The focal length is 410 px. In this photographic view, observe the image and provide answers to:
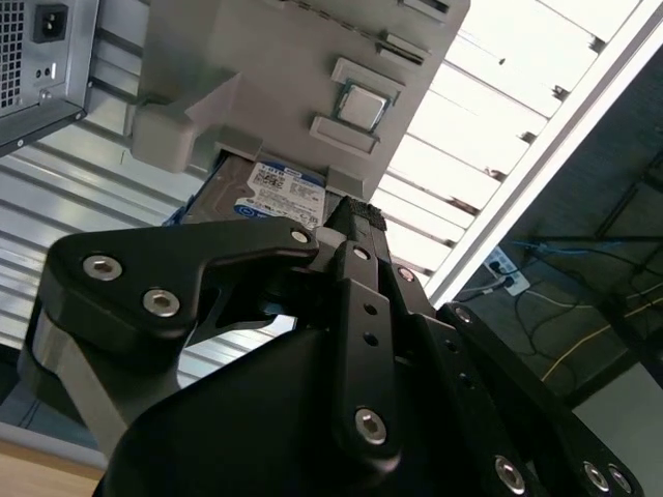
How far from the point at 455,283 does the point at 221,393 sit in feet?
1.294

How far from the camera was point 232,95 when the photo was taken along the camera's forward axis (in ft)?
1.090

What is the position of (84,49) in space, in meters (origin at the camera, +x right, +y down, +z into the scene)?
(-0.192, -0.153, 0.316)

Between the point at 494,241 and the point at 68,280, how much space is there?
394 millimetres

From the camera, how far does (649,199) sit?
1.230 meters

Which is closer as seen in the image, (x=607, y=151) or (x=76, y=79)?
(x=76, y=79)

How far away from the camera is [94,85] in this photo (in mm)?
341

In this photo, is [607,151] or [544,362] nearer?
[607,151]

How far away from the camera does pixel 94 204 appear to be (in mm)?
401

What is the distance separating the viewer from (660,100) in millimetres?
1102

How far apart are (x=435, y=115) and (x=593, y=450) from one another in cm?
29.9

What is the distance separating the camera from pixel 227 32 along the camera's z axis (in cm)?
31.0

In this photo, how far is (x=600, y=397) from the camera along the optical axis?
65.19 inches

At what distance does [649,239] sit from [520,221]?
336 millimetres

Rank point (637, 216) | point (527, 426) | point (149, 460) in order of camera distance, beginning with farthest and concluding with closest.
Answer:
point (637, 216) > point (527, 426) > point (149, 460)

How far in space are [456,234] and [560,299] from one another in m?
1.282

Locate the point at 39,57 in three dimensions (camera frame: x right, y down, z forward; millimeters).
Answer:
(-206, -133, 287)

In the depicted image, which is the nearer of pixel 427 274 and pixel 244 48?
pixel 244 48

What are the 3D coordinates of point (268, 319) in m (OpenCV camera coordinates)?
(-0.017, 0.020, 0.112)

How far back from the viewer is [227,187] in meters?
0.278

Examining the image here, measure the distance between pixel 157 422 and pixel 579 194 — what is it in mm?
1443

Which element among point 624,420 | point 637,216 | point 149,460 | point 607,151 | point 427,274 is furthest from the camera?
point 624,420

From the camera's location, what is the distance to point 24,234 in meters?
0.422
